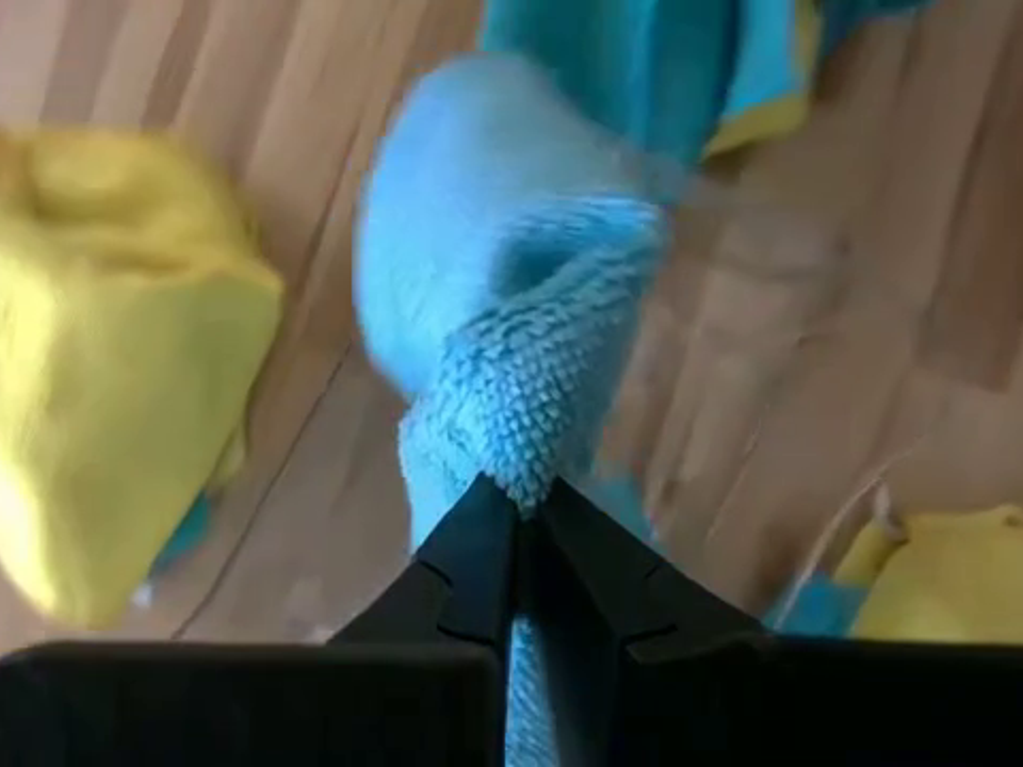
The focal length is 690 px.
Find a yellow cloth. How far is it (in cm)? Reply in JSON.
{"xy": [58, 290], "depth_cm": 24.0}
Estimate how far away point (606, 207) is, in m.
0.103
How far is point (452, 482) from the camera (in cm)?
10.4
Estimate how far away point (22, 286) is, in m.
0.241
